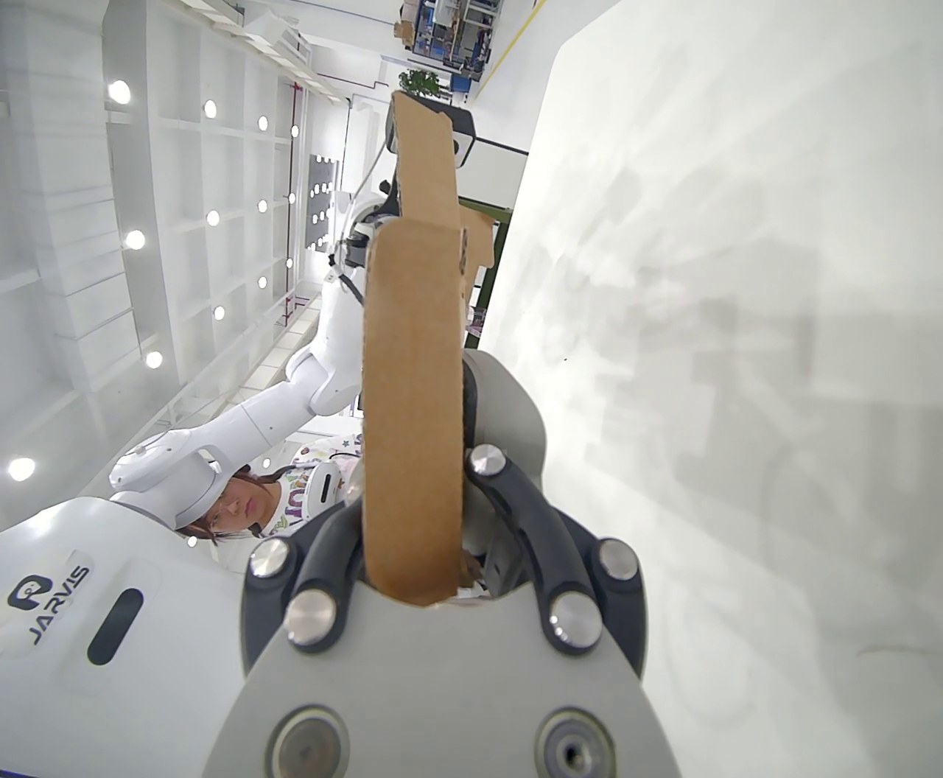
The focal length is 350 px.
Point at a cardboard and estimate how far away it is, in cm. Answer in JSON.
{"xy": [414, 309], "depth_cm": 8.1}
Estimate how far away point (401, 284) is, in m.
0.080
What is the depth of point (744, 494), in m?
0.159
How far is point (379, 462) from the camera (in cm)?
7.6
